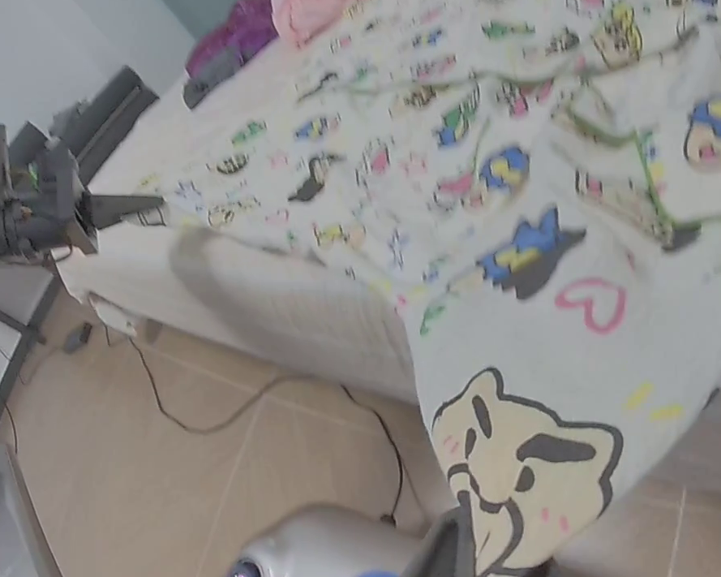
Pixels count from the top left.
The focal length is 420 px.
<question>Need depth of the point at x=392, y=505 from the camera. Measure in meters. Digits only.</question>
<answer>0.623</answer>
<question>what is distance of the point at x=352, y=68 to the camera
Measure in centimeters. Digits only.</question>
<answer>45.6</answer>
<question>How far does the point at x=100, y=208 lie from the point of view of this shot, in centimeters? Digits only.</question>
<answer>38.2</answer>
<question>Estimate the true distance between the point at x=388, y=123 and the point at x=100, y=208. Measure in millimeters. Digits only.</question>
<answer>280</answer>
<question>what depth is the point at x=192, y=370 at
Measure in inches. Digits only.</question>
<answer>44.6</answer>
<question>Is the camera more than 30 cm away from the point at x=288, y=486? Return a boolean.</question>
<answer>true</answer>
